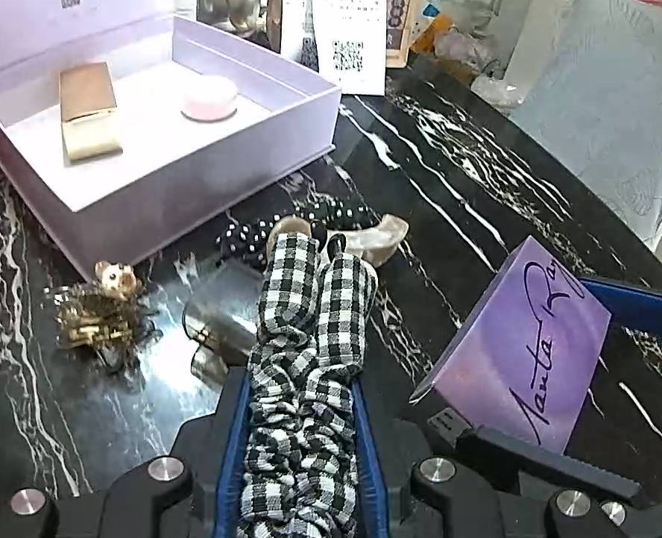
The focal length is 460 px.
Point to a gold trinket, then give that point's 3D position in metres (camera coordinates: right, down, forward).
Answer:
(96, 316), at (-0.114, 0.024, 0.202)

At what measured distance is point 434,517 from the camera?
70mm

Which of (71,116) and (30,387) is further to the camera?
(71,116)

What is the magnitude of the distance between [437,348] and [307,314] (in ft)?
0.51

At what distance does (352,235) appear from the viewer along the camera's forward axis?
251 mm

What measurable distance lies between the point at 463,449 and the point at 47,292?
0.23 meters

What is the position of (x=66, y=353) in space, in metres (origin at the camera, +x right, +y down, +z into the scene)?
(-0.137, 0.045, 0.208)

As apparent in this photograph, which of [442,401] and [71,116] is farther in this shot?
[71,116]

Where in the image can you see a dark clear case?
(222,323)

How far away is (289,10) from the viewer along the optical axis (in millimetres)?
391

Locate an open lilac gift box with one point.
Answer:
(180, 175)

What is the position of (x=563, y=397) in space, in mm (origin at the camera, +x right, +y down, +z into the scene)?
(76, 41, 131)

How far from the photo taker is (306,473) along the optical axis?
96 millimetres

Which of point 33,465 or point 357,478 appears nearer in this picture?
point 357,478

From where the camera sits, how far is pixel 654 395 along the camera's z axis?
0.26 metres

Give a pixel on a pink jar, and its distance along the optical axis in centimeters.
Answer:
(209, 105), 34.7 centimeters

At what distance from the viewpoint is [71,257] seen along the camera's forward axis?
24.2cm

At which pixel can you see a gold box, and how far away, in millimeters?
[89,109], 283 millimeters

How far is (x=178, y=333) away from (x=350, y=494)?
16.2 cm

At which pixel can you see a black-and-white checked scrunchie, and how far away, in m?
(306, 354), 0.113 m

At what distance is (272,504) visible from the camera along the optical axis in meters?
0.09

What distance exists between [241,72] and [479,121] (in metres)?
0.26

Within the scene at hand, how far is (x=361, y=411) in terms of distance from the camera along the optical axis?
102 mm
